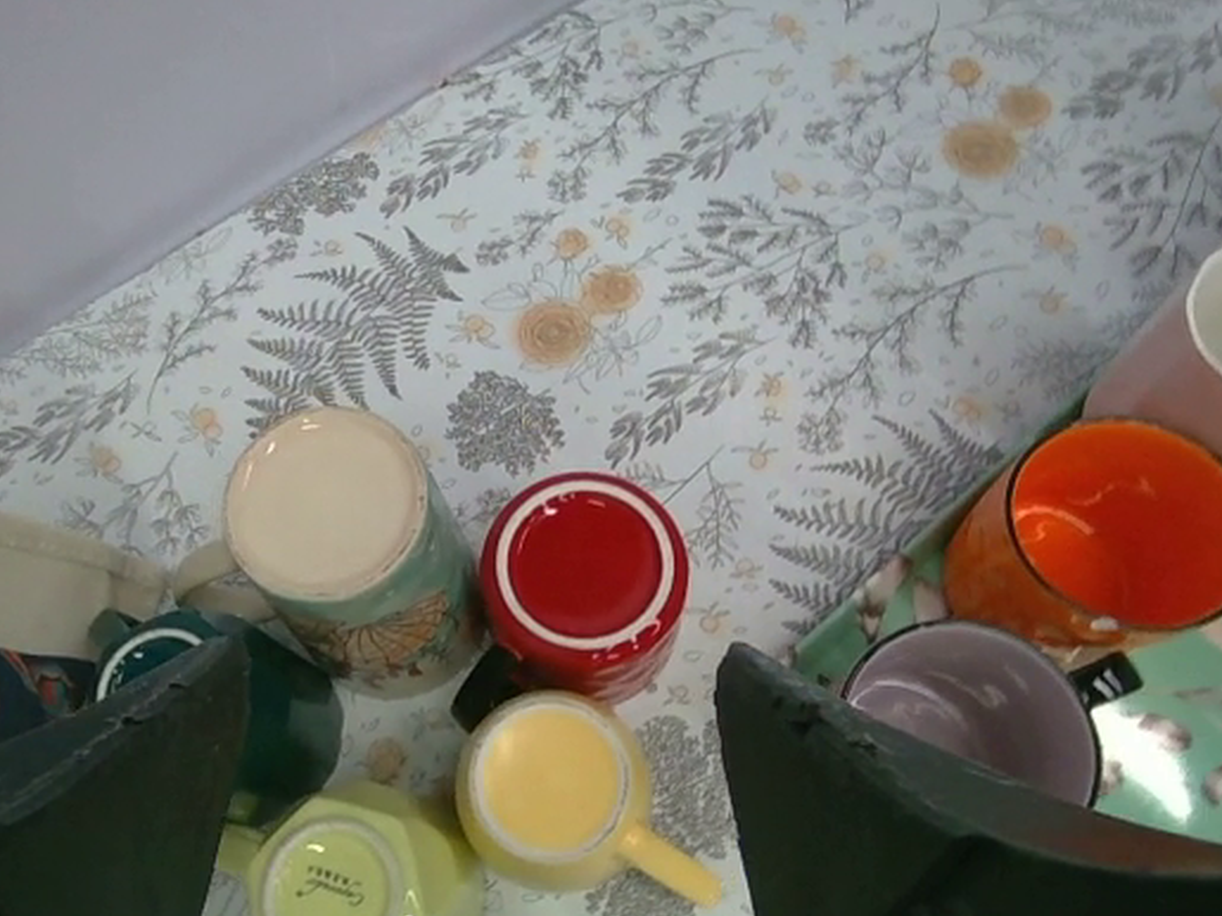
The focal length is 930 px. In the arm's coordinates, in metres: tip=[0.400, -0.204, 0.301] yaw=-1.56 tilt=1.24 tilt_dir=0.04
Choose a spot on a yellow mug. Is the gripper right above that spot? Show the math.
Yellow mug: at (556, 779)
Where the gripper would land: (528, 786)
Gap right in the image ≈ 0.010 m
Gap up in the image ≈ 0.002 m
Image right, in the arm's axes = (cos(yaw), sin(yaw)) = (cos(-1.56), sin(-1.56)) = (0.011, -1.000)
Image up, in the arm's axes = (-sin(yaw), cos(yaw)) = (1.000, 0.011)
Move = gap right × image right + gap up × image up = 0.010 × (0.011, -1.000) + 0.002 × (1.000, 0.011) = (0.002, -0.010) m
Target = tip + move = (0.400, -0.204) + (0.002, -0.010) = (0.402, -0.214) m
Distance to move = √(0.002² + (-0.010)²) = 0.010 m
Lined up (within 0.02 m)? 0.010 < 0.02, so yes
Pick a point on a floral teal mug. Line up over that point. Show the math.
Floral teal mug: at (345, 539)
Where the gripper would land: (528, 786)
Gap right in the image ≈ -0.060 m
Gap up in the image ≈ 0.079 m
Image right, in the arm's axes = (cos(yaw), sin(yaw)) = (cos(-1.56), sin(-1.56)) = (0.011, -1.000)
Image up, in the arm's axes = (-sin(yaw), cos(yaw)) = (1.000, 0.011)
Move = gap right × image right + gap up × image up = -0.060 × (0.011, -1.000) + 0.079 × (1.000, 0.011) = (0.078, 0.061) m
Target = tip + move = (0.400, -0.204) + (0.078, 0.061) = (0.478, -0.143) m
Distance to move = √(0.078² + 0.061²) = 0.099 m
Lined up to begin with (within 0.02 m)? 0.099 ≥ 0.02, so no
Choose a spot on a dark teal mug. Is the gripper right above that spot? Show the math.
Dark teal mug: at (290, 748)
Where the gripper would land: (528, 786)
Gap right in the image ≈ -0.098 m
Gap up in the image ≈ 0.020 m
Image right, in the arm's axes = (cos(yaw), sin(yaw)) = (cos(-1.56), sin(-1.56)) = (0.011, -1.000)
Image up, in the arm's axes = (-sin(yaw), cos(yaw)) = (1.000, 0.011)
Move = gap right × image right + gap up × image up = -0.098 × (0.011, -1.000) + 0.020 × (1.000, 0.011) = (0.019, 0.098) m
Target = tip + move = (0.400, -0.204) + (0.019, 0.098) = (0.419, -0.106) m
Distance to move = √(0.019² + 0.098²) = 0.100 m
Lined up (within 0.02 m)? 0.100 ≥ 0.02, so no
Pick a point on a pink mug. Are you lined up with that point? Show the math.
Pink mug: at (1178, 376)
Where the gripper would land: (528, 786)
Gap right in the image ≈ 0.251 m
Gap up in the image ≈ 0.149 m
Image right, in the arm's axes = (cos(yaw), sin(yaw)) = (cos(-1.56), sin(-1.56)) = (0.011, -1.000)
Image up, in the arm's axes = (-sin(yaw), cos(yaw)) = (1.000, 0.011)
Move = gap right × image right + gap up × image up = 0.251 × (0.011, -1.000) + 0.149 × (1.000, 0.011) = (0.152, -0.249) m
Target = tip + move = (0.400, -0.204) + (0.152, -0.249) = (0.552, -0.453) m
Distance to move = √(0.152² + (-0.249)²) = 0.292 m
Lined up (within 0.02 m)? 0.292 ≥ 0.02, so no
